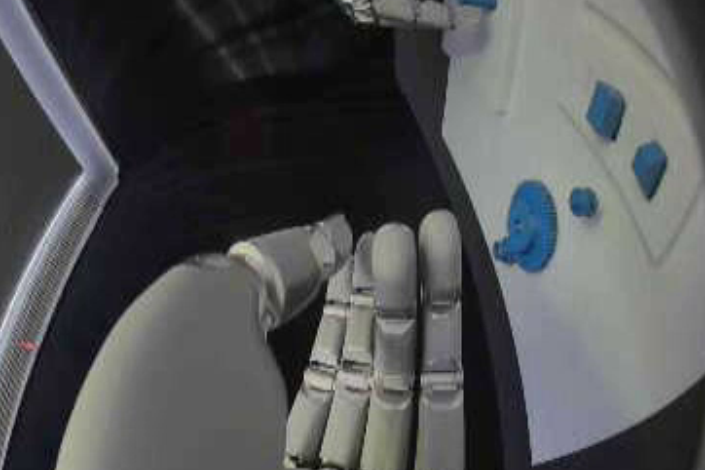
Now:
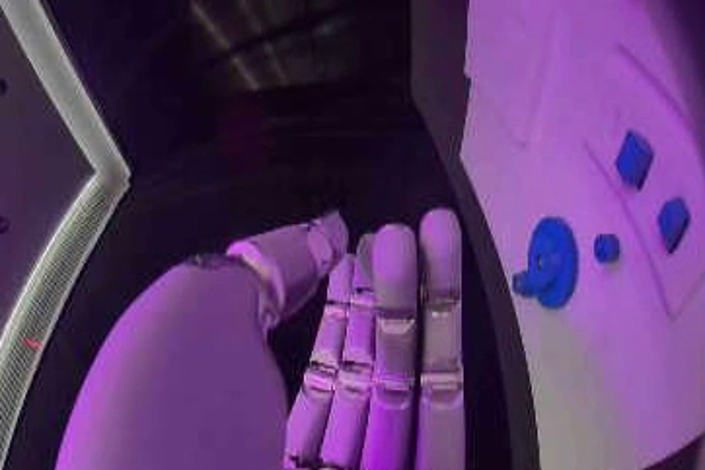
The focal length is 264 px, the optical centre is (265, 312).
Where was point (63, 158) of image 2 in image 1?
[51, 158]
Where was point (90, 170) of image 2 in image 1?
[78, 168]
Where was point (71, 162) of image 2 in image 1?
[59, 162]
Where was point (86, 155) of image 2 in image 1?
[74, 153]
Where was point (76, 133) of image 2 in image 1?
[64, 132]
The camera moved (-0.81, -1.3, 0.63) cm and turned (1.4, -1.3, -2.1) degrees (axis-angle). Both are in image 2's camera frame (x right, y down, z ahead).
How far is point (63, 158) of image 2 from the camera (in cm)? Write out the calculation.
Match in image 1: (51, 158)
Lens distortion: too large to triangulate
Depth ≈ 116.3 cm
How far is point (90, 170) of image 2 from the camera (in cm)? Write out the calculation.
Match in image 1: (78, 168)
Lens distortion: too large to triangulate
Depth ≈ 127.0 cm
